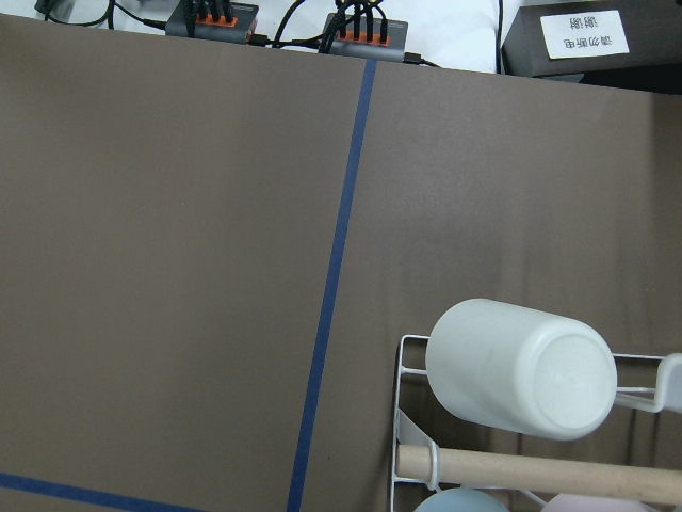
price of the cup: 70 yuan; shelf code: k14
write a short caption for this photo a white cup lies on its side on a wire rack, on a brown surface marked with blue lines.
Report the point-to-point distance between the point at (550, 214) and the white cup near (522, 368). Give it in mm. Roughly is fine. Roughly 220 millimetres.
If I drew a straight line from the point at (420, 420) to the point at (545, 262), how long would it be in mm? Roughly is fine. Roughly 163 millimetres.
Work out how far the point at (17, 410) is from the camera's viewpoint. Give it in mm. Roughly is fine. Roughly 389 millimetres.
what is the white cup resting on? the white cup is resting on a white wire rack.
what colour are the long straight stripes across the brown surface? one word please blue
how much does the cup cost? 70 yuan
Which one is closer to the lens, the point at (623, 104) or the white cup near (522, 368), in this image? The white cup near (522, 368).
